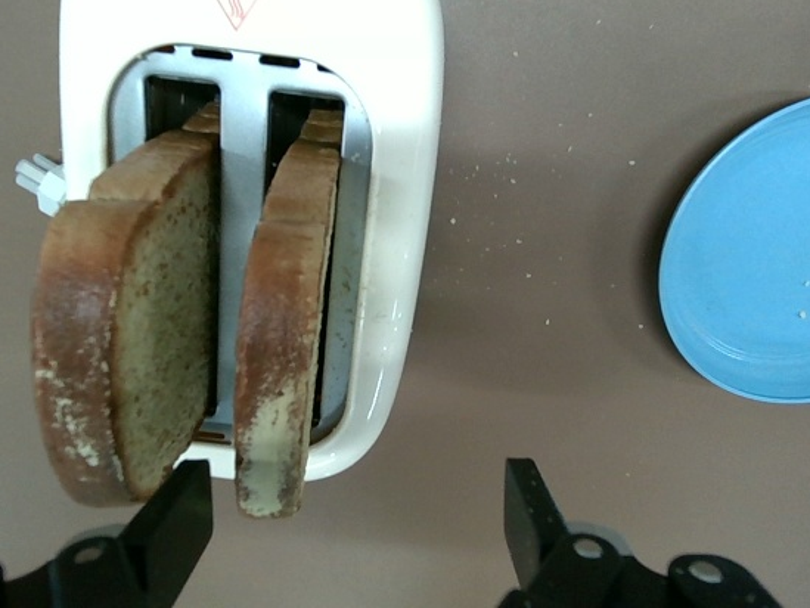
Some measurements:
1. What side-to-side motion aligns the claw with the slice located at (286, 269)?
1.6 cm to the left to line up with the slice located at (286, 269).
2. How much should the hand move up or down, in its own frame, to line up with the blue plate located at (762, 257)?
In gripper coordinates, the vertical correction needed to align with the blue plate located at (762, 257) is 4.6 cm up.
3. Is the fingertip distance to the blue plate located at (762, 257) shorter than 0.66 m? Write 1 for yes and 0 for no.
1
